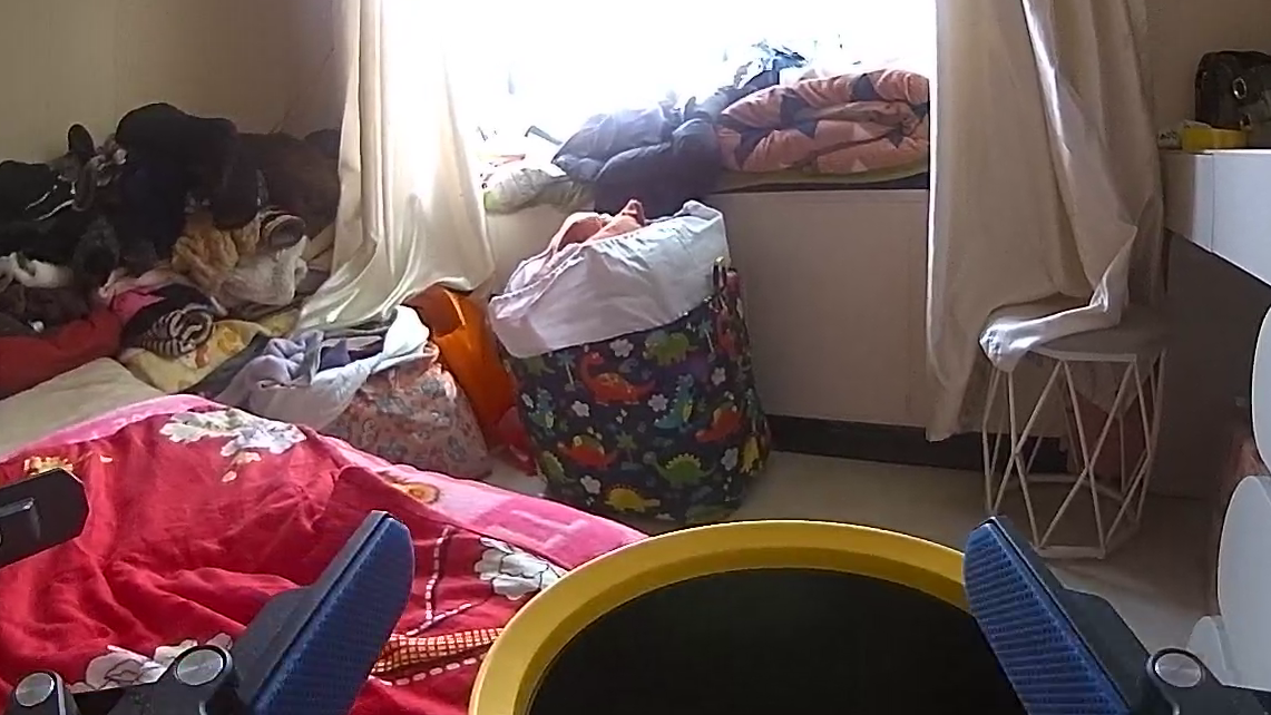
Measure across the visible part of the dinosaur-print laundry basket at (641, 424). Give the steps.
Real size ≈ 49.6 cm
Opposite edges: (527, 431), (753, 384)
Size in the image = √((753 - 527)² + (431 - 384)²) = 231 px
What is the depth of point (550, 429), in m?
1.403
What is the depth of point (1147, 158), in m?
0.995
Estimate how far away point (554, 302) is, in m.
1.263
